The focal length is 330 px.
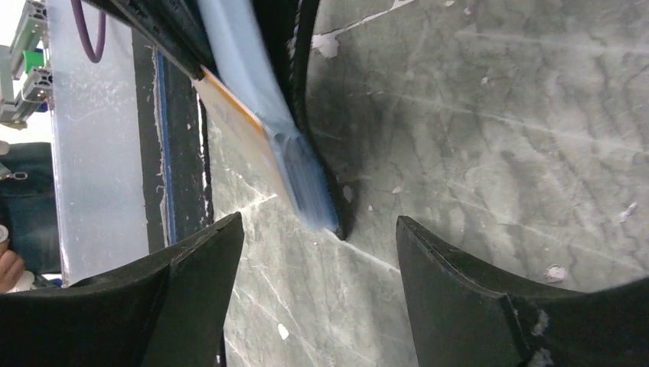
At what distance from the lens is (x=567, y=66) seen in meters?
0.111

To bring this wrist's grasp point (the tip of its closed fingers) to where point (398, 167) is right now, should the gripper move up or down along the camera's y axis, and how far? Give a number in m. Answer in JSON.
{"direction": "up", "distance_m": 0.025}

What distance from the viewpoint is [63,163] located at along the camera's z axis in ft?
1.865

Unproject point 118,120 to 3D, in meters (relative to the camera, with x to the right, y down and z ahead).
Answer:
(-0.244, -0.071, 0.378)

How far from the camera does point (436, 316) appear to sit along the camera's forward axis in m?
0.091

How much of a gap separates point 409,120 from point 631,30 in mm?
77

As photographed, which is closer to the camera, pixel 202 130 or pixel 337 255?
pixel 337 255

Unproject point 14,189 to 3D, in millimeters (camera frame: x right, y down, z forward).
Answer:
(-775, 18, 807)

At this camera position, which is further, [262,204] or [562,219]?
[262,204]

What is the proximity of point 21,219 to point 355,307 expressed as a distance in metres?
0.982

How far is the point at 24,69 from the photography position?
2.199 ft

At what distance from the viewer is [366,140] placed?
0.165 m

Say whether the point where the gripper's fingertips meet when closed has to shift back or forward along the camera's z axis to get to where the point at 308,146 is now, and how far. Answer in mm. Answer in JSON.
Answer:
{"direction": "back", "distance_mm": 37}

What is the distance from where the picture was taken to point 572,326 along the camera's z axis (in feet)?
0.146

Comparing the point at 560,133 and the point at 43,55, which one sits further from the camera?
the point at 43,55

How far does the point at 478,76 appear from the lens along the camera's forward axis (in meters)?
0.129

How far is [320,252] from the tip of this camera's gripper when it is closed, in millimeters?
45

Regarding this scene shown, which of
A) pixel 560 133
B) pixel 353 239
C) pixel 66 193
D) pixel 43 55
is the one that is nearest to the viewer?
pixel 560 133

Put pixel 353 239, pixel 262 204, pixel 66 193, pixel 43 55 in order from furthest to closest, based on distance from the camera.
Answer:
pixel 43 55
pixel 66 193
pixel 262 204
pixel 353 239

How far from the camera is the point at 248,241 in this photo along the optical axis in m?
0.233

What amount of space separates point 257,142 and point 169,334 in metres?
0.063

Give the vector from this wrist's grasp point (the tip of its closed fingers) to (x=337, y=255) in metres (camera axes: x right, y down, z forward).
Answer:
(0.009, 0.022, 0.032)

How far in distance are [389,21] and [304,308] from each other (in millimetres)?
164

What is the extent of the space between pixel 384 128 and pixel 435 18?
2.01 inches

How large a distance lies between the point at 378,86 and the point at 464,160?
0.054m

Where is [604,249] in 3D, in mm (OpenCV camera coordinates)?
(89, 22, 107)

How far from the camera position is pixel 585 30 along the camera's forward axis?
0.352 feet
